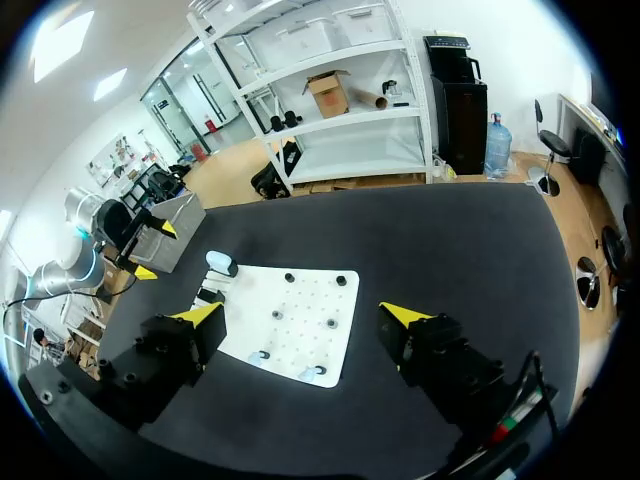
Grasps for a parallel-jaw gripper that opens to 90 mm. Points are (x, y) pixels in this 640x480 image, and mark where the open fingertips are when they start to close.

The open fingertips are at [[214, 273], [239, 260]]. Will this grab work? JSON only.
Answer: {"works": false, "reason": "slips"}

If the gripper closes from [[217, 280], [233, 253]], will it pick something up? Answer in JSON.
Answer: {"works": true}

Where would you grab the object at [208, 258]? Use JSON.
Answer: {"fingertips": [[219, 277], [231, 256]]}

